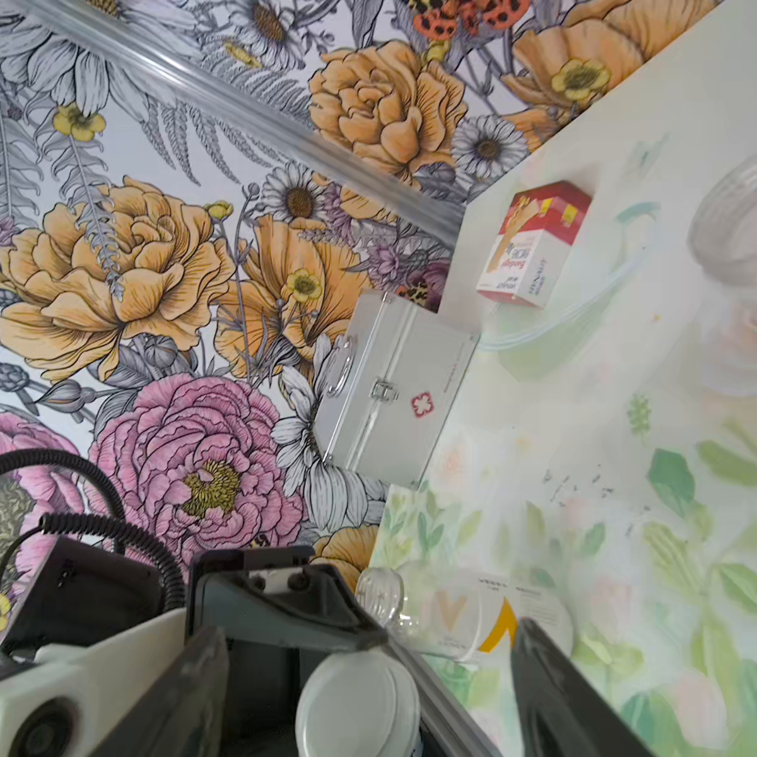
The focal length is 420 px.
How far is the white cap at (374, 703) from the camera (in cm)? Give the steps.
Physical size ≈ 4.1 cm
Endpoints: (298, 703), (419, 703)
Size in pixels = 419 − 298 = 121 px
Distance from the camera = focal length × physical size / size in pixels = 420 × 4.1 / 121 = 14.2 cm
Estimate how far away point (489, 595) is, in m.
0.331
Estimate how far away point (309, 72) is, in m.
0.648
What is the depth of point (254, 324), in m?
0.755
